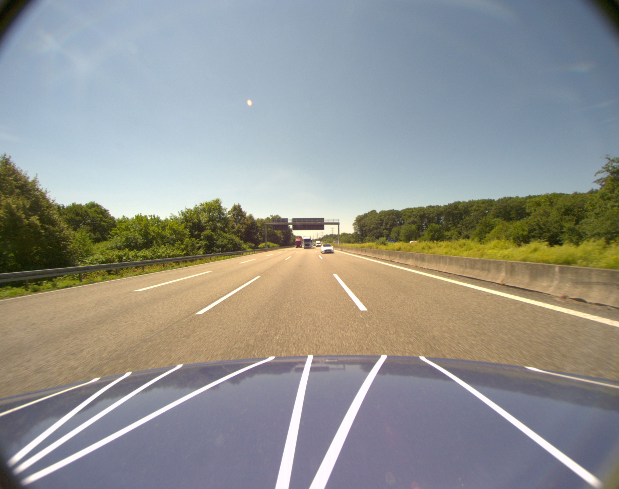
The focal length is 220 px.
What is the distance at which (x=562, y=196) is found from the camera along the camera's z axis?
164 ft

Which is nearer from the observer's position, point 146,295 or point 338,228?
point 146,295

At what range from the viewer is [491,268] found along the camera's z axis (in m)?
7.49

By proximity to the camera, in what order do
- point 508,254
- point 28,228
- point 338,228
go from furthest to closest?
point 338,228 > point 28,228 > point 508,254

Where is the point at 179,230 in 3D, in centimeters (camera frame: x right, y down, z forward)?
(-1489, -183, 2476)

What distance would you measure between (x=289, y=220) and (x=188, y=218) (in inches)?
1269

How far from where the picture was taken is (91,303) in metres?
7.00

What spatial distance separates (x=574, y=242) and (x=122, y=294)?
53864 mm

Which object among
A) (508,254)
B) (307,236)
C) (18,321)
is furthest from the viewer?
(307,236)

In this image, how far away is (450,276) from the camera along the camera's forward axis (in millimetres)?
9406

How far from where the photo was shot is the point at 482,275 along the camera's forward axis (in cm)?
788

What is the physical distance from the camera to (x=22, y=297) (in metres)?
7.87

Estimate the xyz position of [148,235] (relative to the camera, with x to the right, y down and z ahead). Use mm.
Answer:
(-16087, -1147, 21607)

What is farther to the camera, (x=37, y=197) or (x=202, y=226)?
(x=202, y=226)

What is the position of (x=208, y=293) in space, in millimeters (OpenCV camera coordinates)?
(-3712, 1692, 7915)

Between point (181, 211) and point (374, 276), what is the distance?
34841 mm

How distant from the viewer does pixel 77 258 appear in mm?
13801

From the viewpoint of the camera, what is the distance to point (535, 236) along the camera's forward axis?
42428 millimetres

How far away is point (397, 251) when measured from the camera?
16.6 m

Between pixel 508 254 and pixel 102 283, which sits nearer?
pixel 508 254

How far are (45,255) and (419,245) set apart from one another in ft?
71.7

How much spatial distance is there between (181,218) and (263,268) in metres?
25.1

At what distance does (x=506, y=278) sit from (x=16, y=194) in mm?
22597
